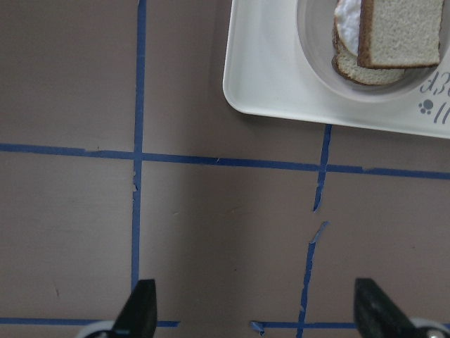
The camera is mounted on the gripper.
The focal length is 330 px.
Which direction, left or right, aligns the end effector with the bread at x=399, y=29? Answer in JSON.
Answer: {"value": "right"}
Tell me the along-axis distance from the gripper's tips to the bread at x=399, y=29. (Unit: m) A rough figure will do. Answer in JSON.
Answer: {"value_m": 0.21}
